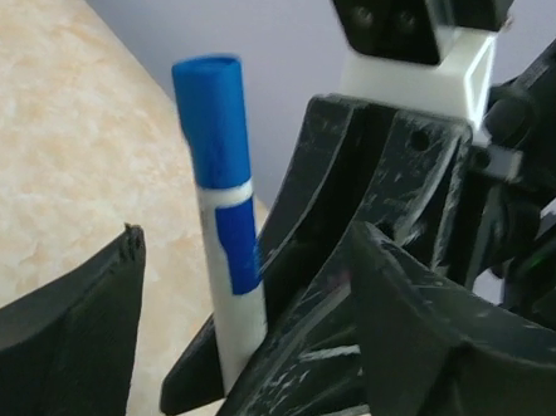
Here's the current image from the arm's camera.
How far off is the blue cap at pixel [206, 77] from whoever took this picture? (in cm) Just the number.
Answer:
12.5
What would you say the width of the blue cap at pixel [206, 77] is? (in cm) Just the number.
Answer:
1.5
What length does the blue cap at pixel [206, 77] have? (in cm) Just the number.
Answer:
3.2
